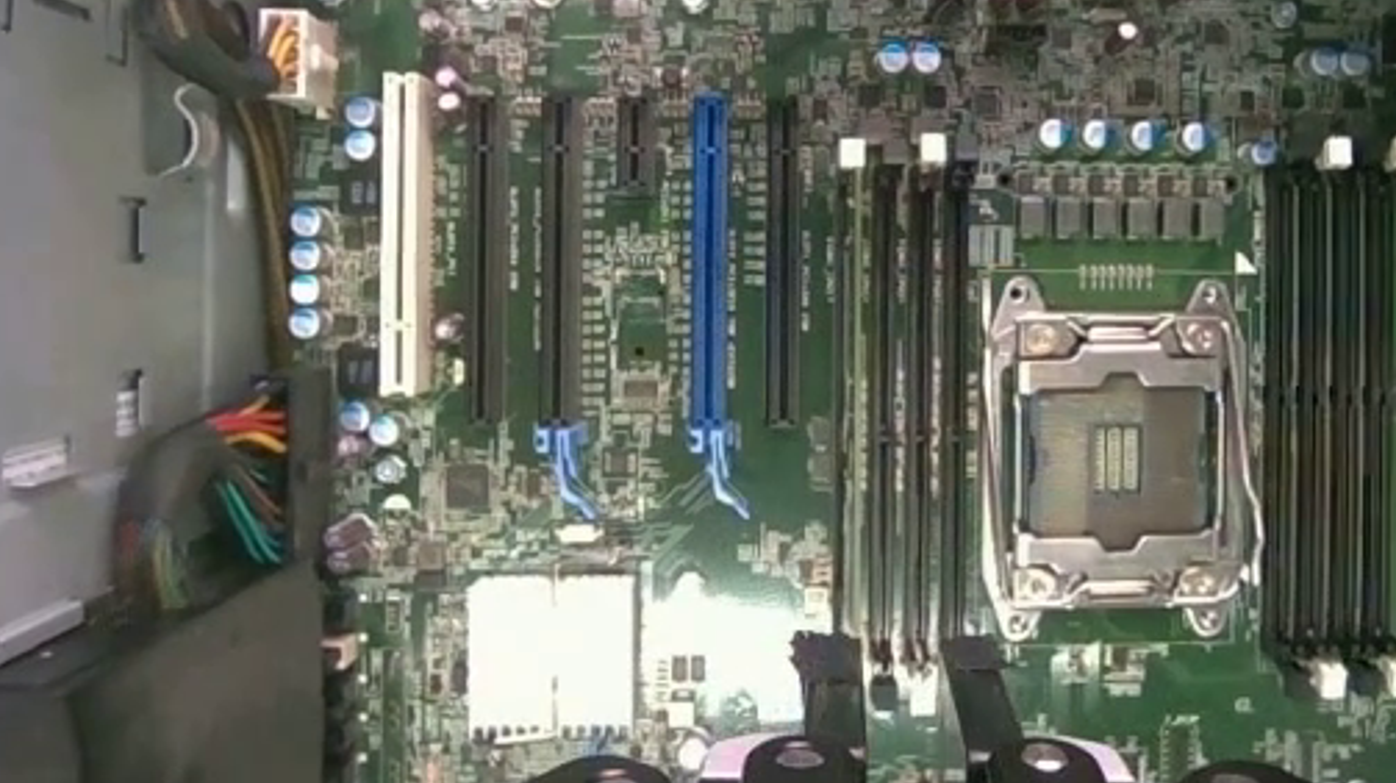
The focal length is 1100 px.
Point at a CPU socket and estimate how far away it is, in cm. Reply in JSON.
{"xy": [1117, 476], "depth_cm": 31.5}
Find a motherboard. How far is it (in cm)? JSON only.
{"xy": [753, 301], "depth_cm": 31.1}
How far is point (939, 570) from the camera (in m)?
0.312
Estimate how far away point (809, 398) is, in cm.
31.2
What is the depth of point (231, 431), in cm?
26.2
